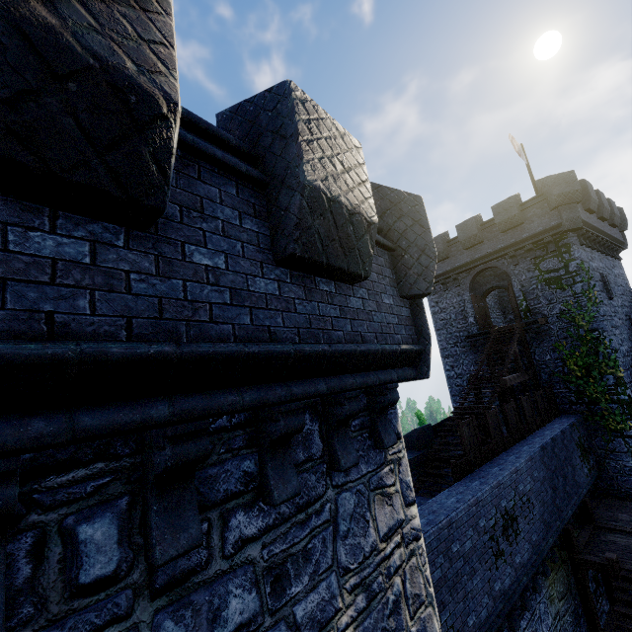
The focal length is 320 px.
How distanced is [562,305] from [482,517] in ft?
47.6

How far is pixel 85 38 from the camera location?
1.60 metres

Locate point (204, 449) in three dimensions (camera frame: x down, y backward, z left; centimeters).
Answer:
(93, -220, 77)

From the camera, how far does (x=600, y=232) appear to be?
19.7 m

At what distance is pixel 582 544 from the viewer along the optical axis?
12383mm

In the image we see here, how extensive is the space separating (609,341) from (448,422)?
9.72 m

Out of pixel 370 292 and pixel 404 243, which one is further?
pixel 404 243

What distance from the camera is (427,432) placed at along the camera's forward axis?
15.1 meters

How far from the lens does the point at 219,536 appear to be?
248 cm

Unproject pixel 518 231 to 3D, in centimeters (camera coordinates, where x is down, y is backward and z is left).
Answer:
(-516, -1931, -1240)

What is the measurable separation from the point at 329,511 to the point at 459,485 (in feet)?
26.7

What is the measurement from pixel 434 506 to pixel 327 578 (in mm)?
6566

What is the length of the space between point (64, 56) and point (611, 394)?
74.1ft

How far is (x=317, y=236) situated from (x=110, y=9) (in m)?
1.98

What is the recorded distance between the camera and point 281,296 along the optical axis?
2994mm

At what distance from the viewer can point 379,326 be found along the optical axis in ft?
14.2

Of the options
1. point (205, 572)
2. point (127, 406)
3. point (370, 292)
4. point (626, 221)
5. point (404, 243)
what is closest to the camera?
point (127, 406)

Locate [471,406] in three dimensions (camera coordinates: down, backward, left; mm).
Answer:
(4233, -14805, -7287)

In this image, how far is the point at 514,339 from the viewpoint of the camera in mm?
17875

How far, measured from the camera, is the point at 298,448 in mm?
3316

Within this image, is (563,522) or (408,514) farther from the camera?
(563,522)

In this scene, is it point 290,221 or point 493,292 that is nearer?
point 290,221

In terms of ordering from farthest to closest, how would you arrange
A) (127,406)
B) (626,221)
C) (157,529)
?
(626,221), (157,529), (127,406)
